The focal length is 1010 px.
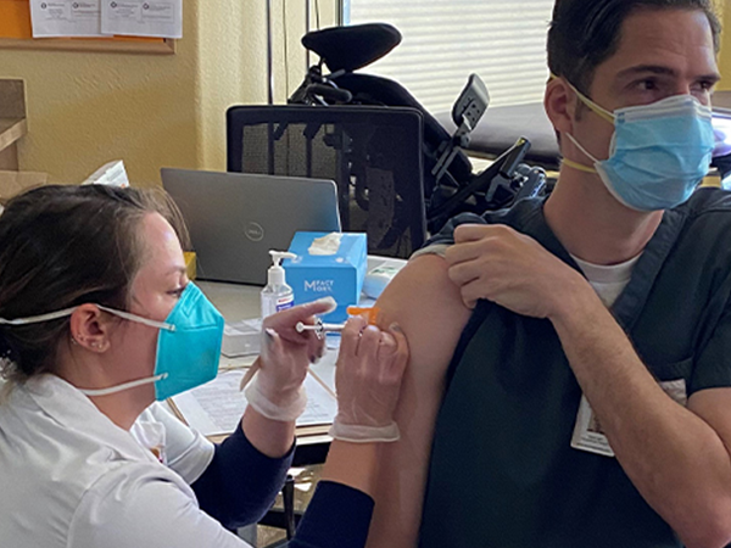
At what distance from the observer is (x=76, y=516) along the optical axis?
41.7 inches

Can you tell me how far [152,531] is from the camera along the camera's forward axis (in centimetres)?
106

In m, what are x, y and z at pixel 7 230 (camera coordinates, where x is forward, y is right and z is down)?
(1.20, -0.43, -0.05)

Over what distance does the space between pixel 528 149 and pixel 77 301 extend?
1.96 metres

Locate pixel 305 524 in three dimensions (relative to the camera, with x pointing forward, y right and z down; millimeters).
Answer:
(1182, -71, 294)

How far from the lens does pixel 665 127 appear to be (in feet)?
3.99

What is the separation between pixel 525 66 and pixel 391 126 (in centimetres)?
216

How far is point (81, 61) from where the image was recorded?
3.11m

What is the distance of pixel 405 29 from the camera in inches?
159

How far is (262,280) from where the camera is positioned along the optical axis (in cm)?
217

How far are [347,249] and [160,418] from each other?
65 centimetres

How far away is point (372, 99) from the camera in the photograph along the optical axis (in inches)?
114

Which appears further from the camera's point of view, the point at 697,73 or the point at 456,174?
the point at 456,174

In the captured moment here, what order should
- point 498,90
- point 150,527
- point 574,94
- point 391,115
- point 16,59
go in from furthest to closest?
point 498,90 → point 16,59 → point 391,115 → point 574,94 → point 150,527

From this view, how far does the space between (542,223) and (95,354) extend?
574 mm

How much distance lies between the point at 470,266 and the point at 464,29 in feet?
10.7

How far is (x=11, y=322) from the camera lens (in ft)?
3.97

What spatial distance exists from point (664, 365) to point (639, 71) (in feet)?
1.14

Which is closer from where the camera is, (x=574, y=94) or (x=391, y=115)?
(x=574, y=94)

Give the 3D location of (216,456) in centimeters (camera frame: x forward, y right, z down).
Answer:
(148, -22, 27)

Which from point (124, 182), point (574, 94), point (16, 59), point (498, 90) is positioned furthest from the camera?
point (498, 90)

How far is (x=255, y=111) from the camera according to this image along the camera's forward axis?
2604 millimetres

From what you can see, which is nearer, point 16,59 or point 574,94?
point 574,94
